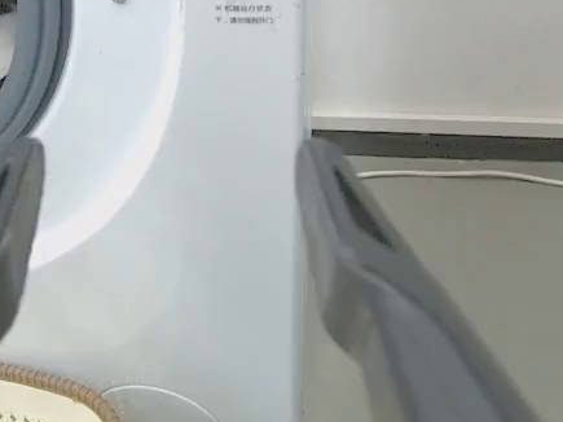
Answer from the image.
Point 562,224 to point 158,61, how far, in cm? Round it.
69 cm
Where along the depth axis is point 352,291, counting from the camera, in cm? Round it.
9 cm
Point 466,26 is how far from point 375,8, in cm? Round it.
12 cm
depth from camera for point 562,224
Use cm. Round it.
89 cm
